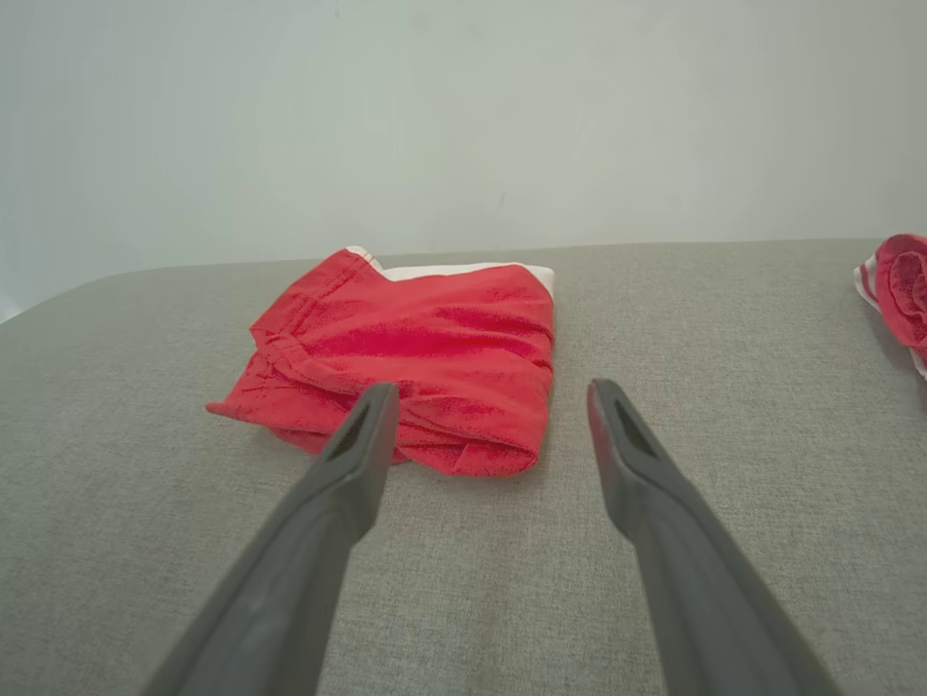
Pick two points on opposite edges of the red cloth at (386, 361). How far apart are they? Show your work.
Physical size: about 14.5 cm
Edges: (257, 350), (552, 376)
Size in pixels = sqrt((552 - 257)^2 + (376 - 350)^2) = 296 px
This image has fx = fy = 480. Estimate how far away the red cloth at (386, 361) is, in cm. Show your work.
Distance from the camera = focal length * physical size / size in pixels = 480 * 14.5 / 296 = 23.5 cm
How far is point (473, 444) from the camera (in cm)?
19.8
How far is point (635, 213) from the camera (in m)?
0.627
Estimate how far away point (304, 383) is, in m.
0.220
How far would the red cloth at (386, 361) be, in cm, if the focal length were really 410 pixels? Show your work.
Distance from the camera = focal length * physical size / size in pixels = 410 * 14.5 / 296 = 20.1 cm
